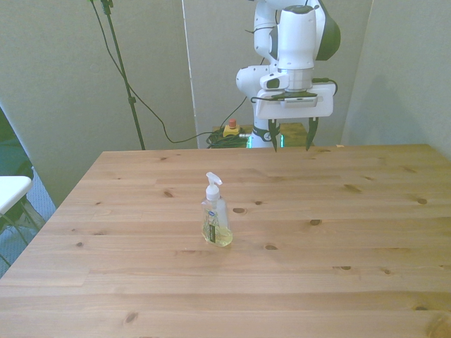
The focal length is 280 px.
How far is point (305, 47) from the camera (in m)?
0.618
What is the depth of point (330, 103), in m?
0.696
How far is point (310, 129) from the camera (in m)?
0.736
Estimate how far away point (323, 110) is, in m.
0.705
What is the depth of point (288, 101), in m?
0.701
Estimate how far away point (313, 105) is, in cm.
70.0
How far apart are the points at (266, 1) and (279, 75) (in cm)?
31.3
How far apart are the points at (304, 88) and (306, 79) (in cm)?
2.0
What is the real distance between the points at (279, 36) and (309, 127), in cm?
23.7
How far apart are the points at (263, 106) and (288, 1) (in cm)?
34.6
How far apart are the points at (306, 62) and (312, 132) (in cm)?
18.6
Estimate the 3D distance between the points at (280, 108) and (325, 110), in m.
0.116
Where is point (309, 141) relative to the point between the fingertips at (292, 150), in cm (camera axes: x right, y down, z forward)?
4.2, -2.3, -2.5
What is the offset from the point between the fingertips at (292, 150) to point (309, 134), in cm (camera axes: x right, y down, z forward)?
3.7, -3.9, -3.4
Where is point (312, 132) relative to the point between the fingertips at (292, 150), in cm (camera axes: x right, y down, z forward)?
4.6, -4.5, -3.7
